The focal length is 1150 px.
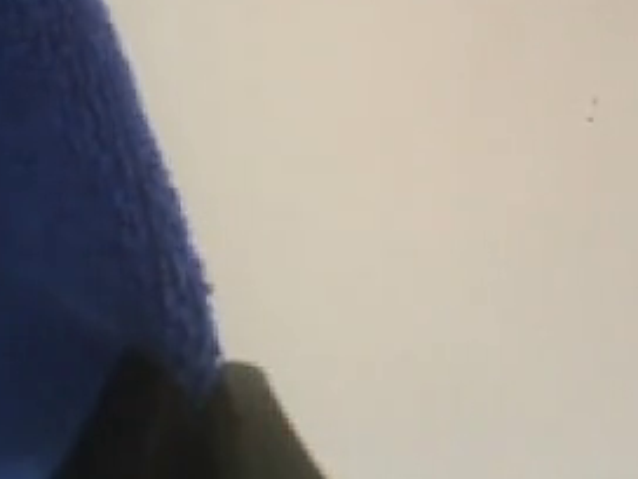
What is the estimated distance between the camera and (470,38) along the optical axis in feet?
0.986

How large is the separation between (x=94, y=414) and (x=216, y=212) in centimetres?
13.4

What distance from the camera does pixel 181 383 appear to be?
0.358 feet

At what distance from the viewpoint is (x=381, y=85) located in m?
0.274

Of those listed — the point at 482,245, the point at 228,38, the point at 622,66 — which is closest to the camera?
the point at 228,38

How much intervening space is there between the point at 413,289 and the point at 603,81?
0.354 feet

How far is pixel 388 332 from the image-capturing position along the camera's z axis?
0.268 m

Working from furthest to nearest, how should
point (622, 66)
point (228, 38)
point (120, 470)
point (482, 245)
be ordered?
1. point (622, 66)
2. point (482, 245)
3. point (228, 38)
4. point (120, 470)

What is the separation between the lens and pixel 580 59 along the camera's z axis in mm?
337

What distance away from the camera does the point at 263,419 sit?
103mm

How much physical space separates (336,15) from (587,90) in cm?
10.3

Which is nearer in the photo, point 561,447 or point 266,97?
point 266,97

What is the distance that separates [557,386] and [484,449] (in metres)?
0.035

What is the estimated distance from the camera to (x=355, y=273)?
26.2 centimetres

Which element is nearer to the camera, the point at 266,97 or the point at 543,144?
the point at 266,97

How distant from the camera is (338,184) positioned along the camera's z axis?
26.0 cm

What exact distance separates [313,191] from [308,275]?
0.019 meters

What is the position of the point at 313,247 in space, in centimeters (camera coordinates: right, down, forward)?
(-0.1, 0.2, 25.3)

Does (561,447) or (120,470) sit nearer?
(120,470)

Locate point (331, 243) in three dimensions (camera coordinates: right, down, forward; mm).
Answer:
(3, 1, 257)

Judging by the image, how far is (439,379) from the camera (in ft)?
0.918

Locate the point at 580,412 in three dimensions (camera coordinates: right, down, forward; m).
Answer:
(0.068, 0.045, 0.320)

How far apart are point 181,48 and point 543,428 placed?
14.2cm
